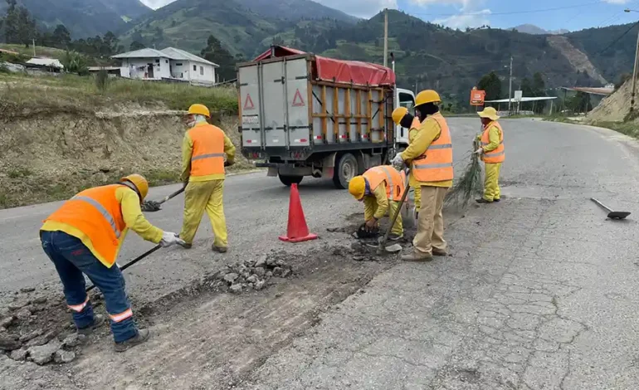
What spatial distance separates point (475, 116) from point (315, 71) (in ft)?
173

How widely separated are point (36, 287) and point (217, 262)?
1791 mm

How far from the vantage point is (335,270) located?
4.91 m

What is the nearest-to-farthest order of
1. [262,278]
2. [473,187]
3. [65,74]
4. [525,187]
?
1. [262,278]
2. [473,187]
3. [525,187]
4. [65,74]

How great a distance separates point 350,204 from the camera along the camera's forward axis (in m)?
8.64

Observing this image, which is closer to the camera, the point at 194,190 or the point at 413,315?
the point at 413,315

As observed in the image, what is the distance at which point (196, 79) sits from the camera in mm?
66000

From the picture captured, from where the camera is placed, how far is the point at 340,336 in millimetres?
3449

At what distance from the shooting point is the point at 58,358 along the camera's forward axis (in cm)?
318

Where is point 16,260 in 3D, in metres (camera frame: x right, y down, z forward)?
(-3.63, 0.79, 5.59)

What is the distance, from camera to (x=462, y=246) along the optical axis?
577cm

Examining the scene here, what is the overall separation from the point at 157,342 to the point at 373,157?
28.8ft

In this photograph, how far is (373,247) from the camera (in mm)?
5652

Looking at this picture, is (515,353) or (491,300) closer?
(515,353)

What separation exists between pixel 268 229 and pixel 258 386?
409 cm

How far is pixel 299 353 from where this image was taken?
3209 millimetres

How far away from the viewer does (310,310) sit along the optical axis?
3914mm

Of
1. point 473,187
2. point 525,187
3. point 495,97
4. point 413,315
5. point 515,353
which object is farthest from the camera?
point 495,97

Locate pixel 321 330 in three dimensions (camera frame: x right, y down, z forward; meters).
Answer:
(0.02, 1.03, 3.54)

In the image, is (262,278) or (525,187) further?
(525,187)

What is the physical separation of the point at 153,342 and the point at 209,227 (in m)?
3.79

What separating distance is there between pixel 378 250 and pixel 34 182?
9.07 m

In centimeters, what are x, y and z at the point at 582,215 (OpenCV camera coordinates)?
(405, 31, 717)
